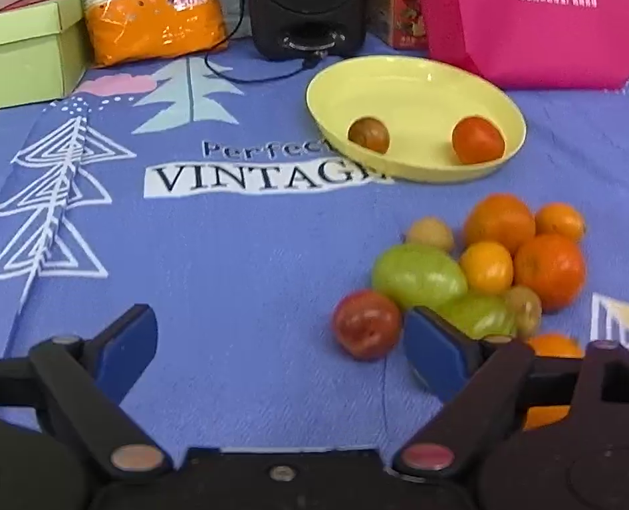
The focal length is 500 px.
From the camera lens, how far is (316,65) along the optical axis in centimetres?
47.8

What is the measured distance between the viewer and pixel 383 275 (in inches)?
9.49

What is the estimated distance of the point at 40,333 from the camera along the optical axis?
22.0 cm

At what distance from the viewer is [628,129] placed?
0.426 meters

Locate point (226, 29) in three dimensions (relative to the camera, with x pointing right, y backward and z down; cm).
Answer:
(-9.7, -50.3, -25.0)

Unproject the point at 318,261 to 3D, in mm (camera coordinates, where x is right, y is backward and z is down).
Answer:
(2, -281, 4)

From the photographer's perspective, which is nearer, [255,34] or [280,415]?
[280,415]

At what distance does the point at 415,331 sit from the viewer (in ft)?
0.454

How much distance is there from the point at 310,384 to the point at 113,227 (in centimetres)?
15.9

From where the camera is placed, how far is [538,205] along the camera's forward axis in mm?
329

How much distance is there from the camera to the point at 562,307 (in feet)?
0.792

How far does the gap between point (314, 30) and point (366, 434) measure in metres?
0.422

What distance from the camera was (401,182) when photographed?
34.2 centimetres

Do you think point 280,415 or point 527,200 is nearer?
point 280,415

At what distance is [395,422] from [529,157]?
0.271m

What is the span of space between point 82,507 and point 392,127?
0.380 metres

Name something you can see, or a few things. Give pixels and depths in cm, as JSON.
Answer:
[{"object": "blue printed tablecloth", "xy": [249, 259], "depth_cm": 27.8}, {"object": "reddish plum-like fruit", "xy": [366, 324], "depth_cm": 21.9}, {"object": "small brownish fruit", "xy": [370, 135], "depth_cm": 34.4}, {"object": "yellow plate", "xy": [395, 74], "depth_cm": 45.8}]

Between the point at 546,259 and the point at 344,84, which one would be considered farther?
the point at 344,84
